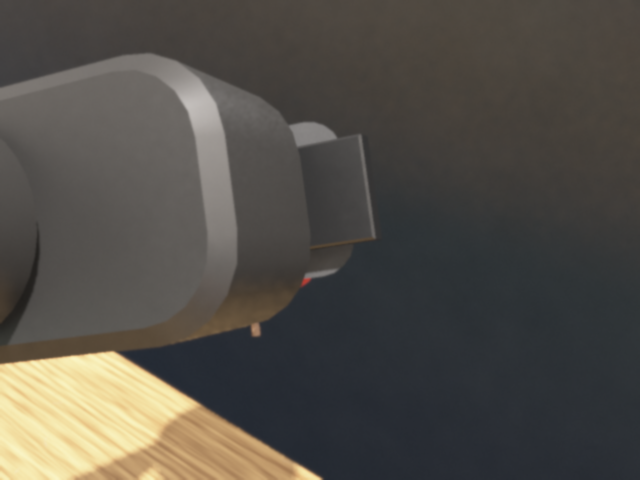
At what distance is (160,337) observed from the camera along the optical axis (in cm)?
12.9

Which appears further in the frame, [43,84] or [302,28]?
[302,28]

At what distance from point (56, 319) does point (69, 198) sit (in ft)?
0.07

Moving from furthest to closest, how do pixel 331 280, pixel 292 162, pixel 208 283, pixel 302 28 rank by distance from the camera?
pixel 331 280 > pixel 302 28 > pixel 292 162 > pixel 208 283

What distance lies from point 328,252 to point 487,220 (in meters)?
0.39

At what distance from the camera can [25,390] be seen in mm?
441

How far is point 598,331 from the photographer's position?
51.9 centimetres

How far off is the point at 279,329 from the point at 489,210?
0.930 feet

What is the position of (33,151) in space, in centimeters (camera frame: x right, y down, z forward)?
(-5.0, -1.6, 13.5)

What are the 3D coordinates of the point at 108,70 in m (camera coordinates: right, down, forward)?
(-0.036, -0.029, 0.131)

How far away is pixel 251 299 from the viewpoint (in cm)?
13.8

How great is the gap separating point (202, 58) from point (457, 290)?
0.962 ft

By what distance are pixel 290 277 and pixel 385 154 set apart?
0.43 m

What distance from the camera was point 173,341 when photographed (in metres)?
0.13

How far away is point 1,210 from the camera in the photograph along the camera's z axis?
0.406 feet

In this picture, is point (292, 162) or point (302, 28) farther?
point (302, 28)

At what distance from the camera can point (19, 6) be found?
0.81 metres

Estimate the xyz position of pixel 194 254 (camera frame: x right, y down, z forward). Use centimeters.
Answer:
(-2.0, 0.2, 12.4)

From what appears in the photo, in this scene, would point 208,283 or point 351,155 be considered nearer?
point 208,283

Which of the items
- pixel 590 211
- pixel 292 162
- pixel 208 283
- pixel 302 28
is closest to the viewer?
pixel 208 283

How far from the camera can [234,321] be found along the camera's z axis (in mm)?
141

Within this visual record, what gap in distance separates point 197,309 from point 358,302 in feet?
1.76

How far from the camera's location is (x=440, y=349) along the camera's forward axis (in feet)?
2.03
